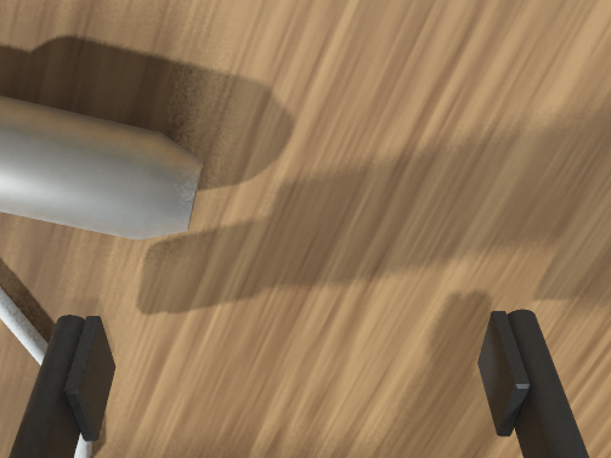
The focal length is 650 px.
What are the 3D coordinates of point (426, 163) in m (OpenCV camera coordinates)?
(0.020, -0.011, 0.108)

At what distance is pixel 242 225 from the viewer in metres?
0.112

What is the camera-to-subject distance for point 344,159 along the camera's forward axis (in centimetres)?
10.8

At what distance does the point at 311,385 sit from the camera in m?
0.127

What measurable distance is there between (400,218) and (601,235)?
0.118ft

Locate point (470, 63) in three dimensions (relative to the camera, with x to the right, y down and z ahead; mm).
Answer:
(26, -26, 102)

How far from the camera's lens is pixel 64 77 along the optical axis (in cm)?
10.0

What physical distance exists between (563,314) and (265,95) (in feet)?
0.224

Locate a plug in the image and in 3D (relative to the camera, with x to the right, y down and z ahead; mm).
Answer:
(32,160), at (-37, -9, 89)

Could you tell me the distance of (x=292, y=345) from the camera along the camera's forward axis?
0.123m

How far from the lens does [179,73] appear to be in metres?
0.101

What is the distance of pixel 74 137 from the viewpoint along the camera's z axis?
9.1 cm

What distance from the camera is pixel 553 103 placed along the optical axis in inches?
4.14

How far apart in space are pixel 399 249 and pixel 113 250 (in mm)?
50
